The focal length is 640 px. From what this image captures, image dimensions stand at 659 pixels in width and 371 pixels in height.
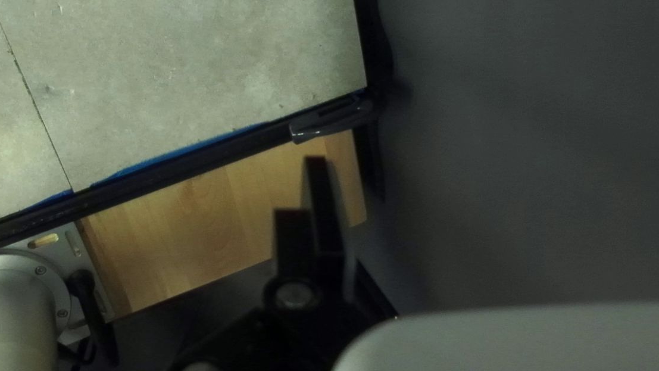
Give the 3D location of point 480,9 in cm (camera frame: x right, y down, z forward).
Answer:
(10.8, -12.8, 47.7)

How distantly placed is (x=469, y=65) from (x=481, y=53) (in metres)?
0.022

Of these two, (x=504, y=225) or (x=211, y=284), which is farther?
(x=211, y=284)

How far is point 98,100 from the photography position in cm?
54.1

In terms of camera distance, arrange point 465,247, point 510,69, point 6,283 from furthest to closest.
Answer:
1. point 465,247
2. point 6,283
3. point 510,69

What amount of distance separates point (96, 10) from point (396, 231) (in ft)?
1.337

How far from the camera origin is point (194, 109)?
0.582 meters

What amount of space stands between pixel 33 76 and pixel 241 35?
18.6cm

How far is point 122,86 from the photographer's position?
0.544 metres

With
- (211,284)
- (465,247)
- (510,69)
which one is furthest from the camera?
(211,284)

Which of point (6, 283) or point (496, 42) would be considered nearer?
point (496, 42)

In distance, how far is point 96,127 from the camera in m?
0.551

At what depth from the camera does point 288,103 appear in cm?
61.9

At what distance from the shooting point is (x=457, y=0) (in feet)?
1.636

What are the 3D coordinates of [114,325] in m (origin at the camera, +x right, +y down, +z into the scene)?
(-0.249, 0.163, 0.719)

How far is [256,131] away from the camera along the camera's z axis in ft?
2.010

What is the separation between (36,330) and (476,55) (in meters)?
0.410

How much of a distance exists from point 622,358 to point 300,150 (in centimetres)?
57.5

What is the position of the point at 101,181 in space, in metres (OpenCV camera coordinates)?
(-0.213, -0.003, 0.576)

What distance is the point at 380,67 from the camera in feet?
2.096

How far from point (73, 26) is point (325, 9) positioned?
0.749 feet

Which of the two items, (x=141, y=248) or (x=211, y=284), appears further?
(x=211, y=284)

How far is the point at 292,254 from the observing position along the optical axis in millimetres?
123
